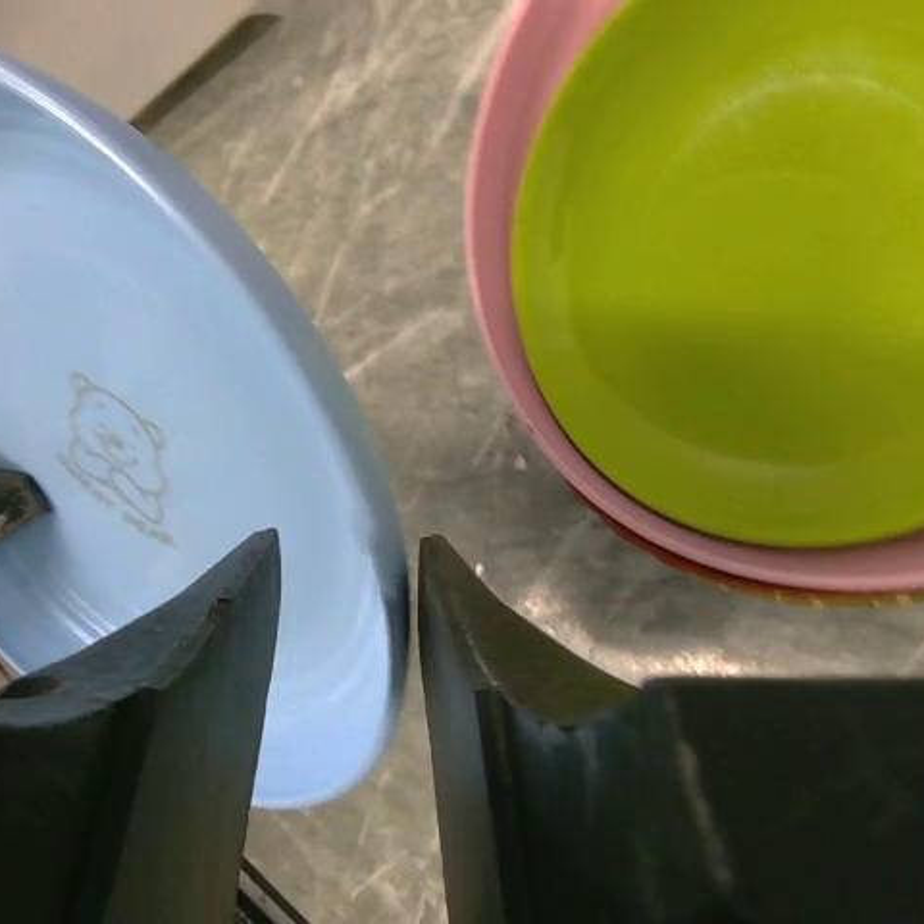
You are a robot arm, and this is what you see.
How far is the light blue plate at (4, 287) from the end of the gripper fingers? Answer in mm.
111 mm
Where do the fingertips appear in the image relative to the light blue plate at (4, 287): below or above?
below
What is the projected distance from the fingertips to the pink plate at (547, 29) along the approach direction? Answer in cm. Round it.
16 cm
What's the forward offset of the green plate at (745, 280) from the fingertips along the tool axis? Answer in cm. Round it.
8 cm
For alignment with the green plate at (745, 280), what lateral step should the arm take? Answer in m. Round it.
right 0.10 m
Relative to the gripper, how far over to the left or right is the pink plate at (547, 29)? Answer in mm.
right 57 mm
